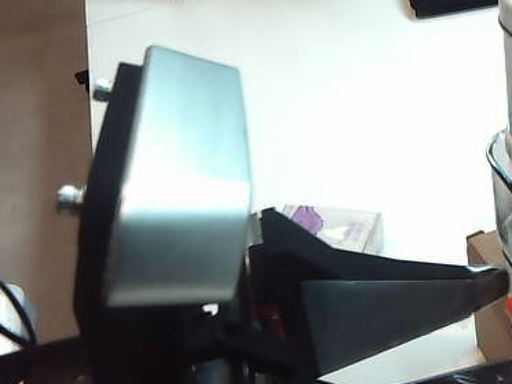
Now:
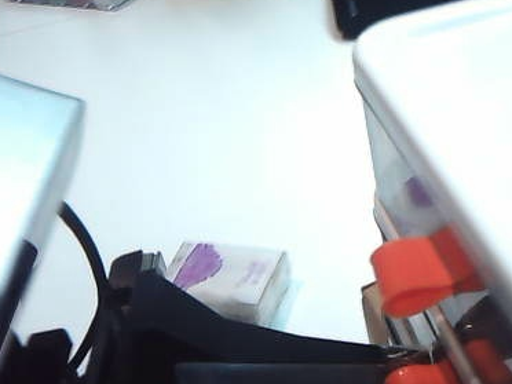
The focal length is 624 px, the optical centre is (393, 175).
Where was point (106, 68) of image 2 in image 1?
[195, 50]
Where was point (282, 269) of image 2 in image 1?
[378, 228]
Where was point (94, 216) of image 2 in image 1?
hidden
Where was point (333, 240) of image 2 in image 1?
[422, 203]
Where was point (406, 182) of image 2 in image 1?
out of view
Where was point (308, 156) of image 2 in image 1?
[392, 127]
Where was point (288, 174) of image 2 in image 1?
[374, 144]
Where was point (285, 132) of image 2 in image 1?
[368, 106]
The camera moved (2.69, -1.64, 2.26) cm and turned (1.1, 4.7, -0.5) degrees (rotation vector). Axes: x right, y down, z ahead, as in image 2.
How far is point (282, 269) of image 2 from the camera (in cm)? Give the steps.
Match in image 1: (378, 228)
Lens distortion: small
Corrected for the turn = (378, 228) rotated by (-1.1, -4.7, 0.5) degrees = (326, 240)
Parallax in x = 326 - 282 = 44 px
Pixels from centre = 326 - 393 = -67 px
Depth = (focal length * move right - pixels from centre * move ahead) / parallax = (624 * 2.69 - (-67) * 2.26) / 44 = (1678.56 - (-151.42)) / 44 = 1829.98 / 44 = 41.6 cm
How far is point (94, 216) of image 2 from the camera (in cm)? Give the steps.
Match in image 1: hidden, so can't triangulate
Depth: about 50.6 cm
